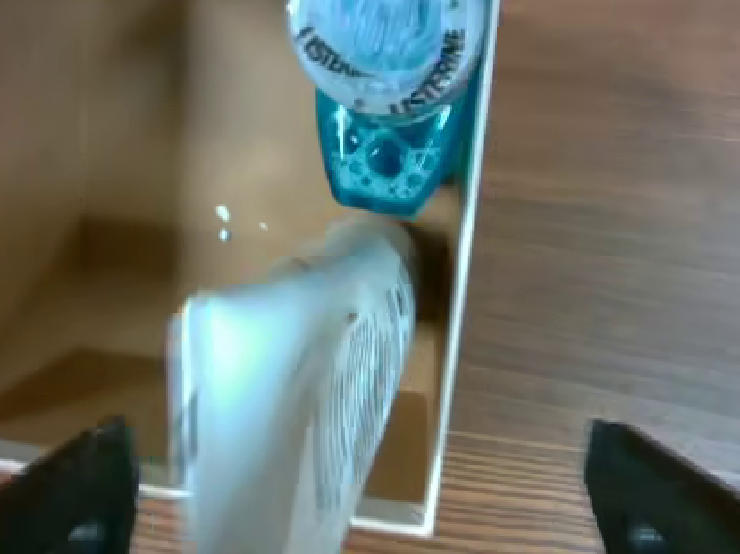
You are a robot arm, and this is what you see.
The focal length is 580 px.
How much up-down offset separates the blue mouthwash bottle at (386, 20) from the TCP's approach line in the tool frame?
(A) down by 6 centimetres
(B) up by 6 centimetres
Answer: (B)
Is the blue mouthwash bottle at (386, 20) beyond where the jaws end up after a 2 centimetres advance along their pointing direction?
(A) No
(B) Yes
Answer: (B)
